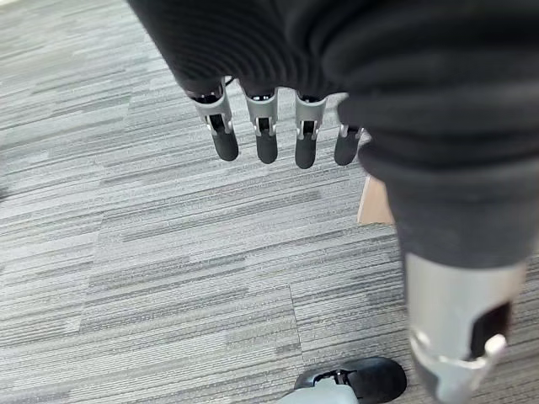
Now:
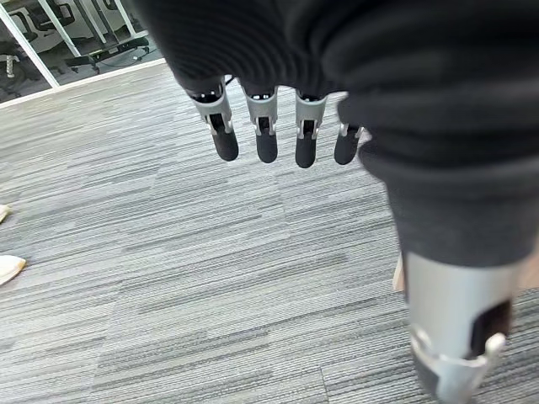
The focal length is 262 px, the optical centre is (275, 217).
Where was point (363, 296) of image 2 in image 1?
[331, 228]
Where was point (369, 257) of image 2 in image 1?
[341, 194]
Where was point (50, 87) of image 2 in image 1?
out of view
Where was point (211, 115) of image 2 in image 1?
on the gripper
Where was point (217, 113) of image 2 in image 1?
on the gripper
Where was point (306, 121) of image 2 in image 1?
on the gripper
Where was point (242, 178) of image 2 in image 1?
hidden
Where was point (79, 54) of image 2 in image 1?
out of view
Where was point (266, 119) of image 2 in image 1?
on the gripper
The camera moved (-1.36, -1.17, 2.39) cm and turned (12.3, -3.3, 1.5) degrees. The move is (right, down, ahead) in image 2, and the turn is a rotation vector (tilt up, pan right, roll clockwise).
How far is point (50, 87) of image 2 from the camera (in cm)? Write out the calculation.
In image 1: out of view, so can't triangulate
Estimated depth ≈ 146.7 cm
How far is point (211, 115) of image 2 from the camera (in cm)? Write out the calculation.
In image 1: it moves with the camera, so can't triangulate
Estimated depth ≈ 12.6 cm
